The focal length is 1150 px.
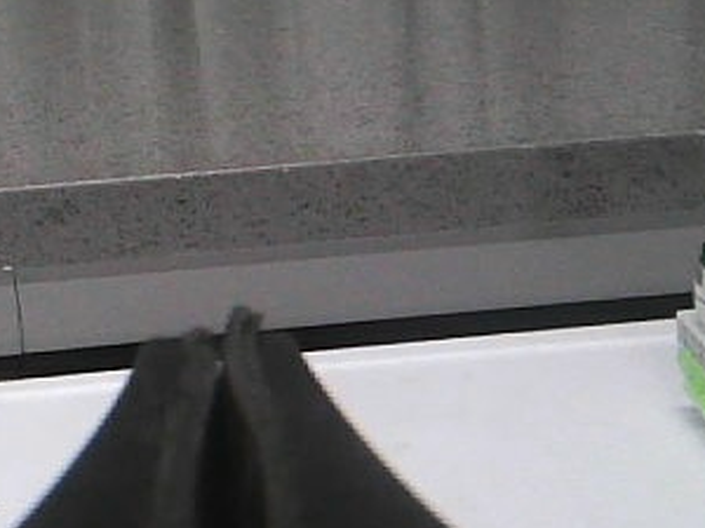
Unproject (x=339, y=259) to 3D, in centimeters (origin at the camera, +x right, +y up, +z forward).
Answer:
(-0.6, 0.2, 54.7)

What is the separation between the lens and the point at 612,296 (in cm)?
58.6

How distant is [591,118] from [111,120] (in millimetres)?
239

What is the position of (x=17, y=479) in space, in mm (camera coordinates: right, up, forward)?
(-135, -87, 465)

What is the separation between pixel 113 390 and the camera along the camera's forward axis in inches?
20.66

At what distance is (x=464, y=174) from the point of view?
0.530 meters

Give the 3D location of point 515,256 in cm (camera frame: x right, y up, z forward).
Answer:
(7.7, 0.4, 56.4)

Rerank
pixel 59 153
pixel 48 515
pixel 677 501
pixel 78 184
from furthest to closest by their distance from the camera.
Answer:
1. pixel 59 153
2. pixel 78 184
3. pixel 677 501
4. pixel 48 515

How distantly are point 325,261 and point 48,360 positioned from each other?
0.141m

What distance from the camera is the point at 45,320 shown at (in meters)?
0.534

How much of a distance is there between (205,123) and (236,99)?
44mm

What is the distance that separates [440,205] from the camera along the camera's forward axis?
0.534 metres

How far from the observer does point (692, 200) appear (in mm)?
555

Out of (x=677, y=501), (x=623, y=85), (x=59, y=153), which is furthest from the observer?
(x=623, y=85)

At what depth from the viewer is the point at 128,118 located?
0.586m

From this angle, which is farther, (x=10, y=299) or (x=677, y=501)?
(x=10, y=299)

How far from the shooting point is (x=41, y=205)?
0.499 meters

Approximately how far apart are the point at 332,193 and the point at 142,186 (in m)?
0.086

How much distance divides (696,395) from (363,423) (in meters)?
0.133

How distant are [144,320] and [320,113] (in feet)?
0.454

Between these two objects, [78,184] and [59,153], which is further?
[59,153]

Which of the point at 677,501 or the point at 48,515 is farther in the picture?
the point at 677,501

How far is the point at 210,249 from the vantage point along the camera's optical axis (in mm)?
524
